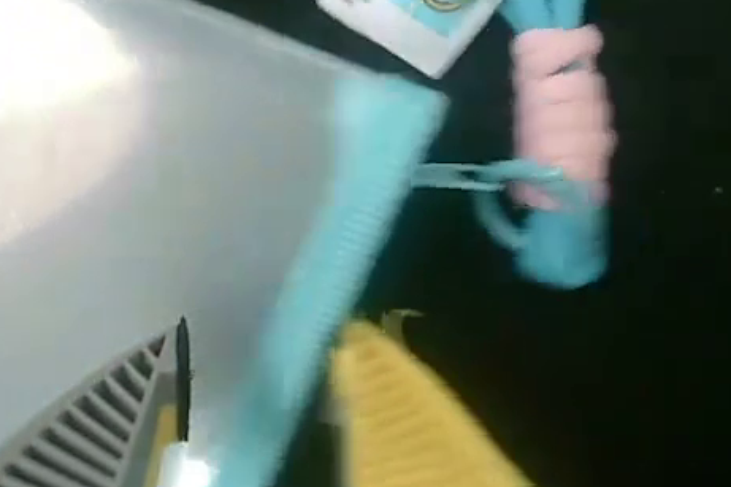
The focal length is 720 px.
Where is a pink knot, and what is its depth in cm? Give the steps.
Location: (563, 130)
Edges: (556, 28), (567, 177)
Size in pixels = sqrt((567 - 556)**2 + (177 - 28)**2) = 149 px
True size ~ 3.1 cm
Depth = focal length * true size / size in pixels = 720 * 3.1 / 149 = 15.0 cm
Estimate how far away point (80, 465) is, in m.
0.092
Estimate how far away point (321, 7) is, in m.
0.161
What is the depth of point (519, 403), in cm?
15.2
